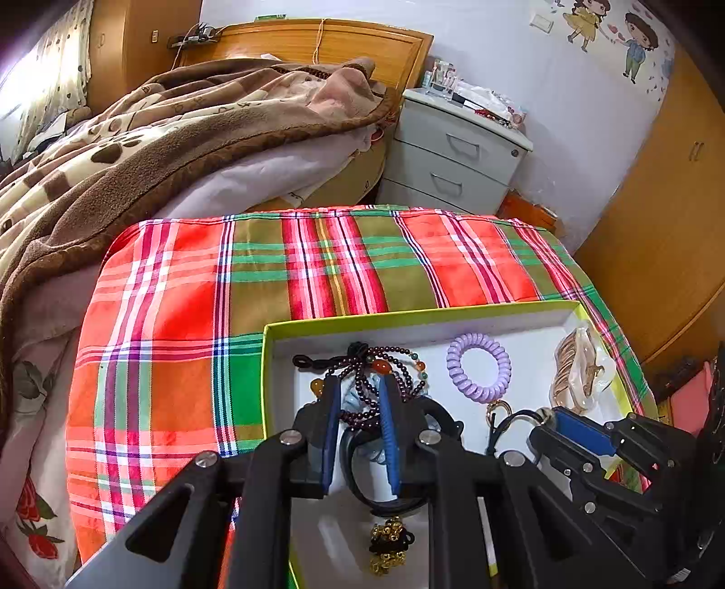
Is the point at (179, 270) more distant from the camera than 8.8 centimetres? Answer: Yes
